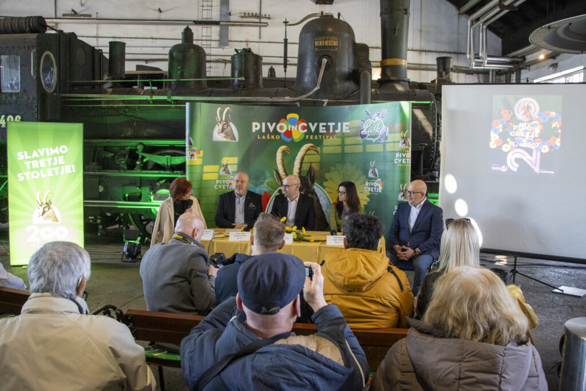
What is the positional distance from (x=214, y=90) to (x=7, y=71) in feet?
11.0

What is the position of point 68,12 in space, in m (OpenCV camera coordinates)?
(-7.04, -5.74, 14.39)

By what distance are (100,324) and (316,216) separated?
4563 millimetres

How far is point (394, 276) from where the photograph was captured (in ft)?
7.48

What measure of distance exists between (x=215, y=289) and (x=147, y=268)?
0.52 meters

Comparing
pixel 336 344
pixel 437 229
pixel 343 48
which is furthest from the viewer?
pixel 343 48

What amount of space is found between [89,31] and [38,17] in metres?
7.34

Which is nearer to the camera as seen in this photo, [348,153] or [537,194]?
[537,194]

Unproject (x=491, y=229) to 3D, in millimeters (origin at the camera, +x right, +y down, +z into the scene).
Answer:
(2057, 349, 4750)

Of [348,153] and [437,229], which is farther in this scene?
[348,153]

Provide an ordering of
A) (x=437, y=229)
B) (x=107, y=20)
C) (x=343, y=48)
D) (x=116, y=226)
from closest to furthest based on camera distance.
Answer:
(x=437, y=229) → (x=343, y=48) → (x=116, y=226) → (x=107, y=20)

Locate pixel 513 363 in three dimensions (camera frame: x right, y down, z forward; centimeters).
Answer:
(66, 50, 137)

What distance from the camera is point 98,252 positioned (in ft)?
23.4

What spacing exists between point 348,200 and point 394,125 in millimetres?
1116

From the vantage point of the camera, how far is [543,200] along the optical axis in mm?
4535

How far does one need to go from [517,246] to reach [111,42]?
784 centimetres

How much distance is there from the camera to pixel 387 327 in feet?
7.34

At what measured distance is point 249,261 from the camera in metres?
1.40

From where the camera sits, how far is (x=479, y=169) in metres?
4.71

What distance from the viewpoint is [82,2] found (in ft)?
46.9

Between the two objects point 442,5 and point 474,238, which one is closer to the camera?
point 474,238

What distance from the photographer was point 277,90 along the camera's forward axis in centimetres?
759

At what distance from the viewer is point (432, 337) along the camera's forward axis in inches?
56.5
